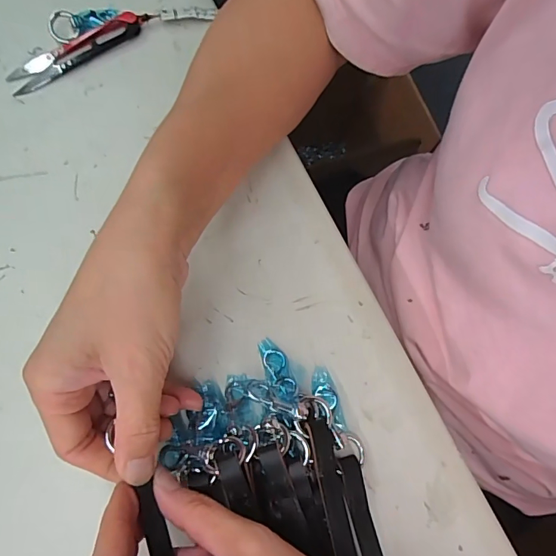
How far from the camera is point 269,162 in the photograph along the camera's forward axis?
12.09 inches

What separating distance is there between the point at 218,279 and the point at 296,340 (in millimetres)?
64

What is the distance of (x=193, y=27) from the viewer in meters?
0.342

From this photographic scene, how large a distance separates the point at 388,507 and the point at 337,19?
291 mm

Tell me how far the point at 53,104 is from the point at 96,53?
0.051m

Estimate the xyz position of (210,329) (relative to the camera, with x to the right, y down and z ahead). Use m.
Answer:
(-0.043, 0.033, 0.272)

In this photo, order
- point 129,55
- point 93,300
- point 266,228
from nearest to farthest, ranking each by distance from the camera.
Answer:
1. point 93,300
2. point 266,228
3. point 129,55

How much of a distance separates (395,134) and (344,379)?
2.286 ft

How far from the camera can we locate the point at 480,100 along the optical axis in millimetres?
246

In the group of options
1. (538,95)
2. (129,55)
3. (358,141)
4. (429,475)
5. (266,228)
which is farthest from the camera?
(358,141)

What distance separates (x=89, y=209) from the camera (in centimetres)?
29.4

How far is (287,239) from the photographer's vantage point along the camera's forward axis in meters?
0.295

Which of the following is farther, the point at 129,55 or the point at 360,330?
the point at 129,55

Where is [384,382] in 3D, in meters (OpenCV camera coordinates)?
(0.065, 0.064, 0.269)

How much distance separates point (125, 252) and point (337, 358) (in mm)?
145

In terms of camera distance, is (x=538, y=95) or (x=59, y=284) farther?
(x=59, y=284)

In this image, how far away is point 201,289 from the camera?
27.8 centimetres

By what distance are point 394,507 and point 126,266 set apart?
0.644 ft

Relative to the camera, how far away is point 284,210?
30.2 cm

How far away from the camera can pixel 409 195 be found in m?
0.380

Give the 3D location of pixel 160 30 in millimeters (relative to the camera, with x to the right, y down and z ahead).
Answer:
(-91, -189, 340)

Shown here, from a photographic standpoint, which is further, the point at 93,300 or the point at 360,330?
the point at 360,330

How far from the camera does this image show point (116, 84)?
326mm
